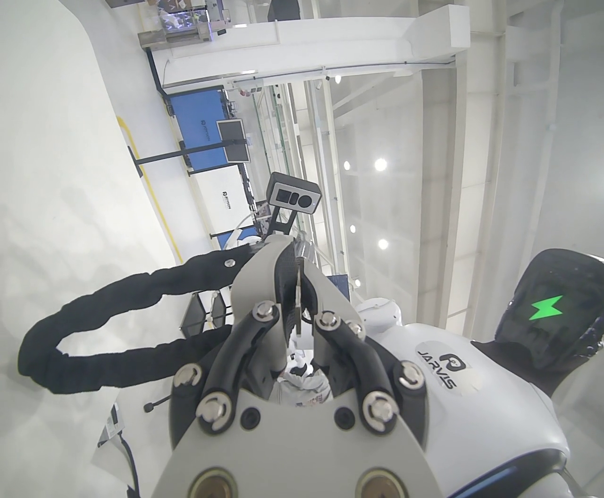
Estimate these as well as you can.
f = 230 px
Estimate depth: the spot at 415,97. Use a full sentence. Along the camera's viewing axis, the spot at 415,97 is 12.6 feet out.
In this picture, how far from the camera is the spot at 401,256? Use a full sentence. The camera sees the spot at 401,256 at a depth of 16.9 feet.
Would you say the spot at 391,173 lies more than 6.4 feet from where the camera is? yep
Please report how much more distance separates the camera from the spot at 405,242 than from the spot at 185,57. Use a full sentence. The depth of the spot at 405,242 exceeds that of the spot at 185,57 by 5.2 feet.
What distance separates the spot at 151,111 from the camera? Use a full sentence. The range from the camera to the spot at 151,111 is 10.5 feet.
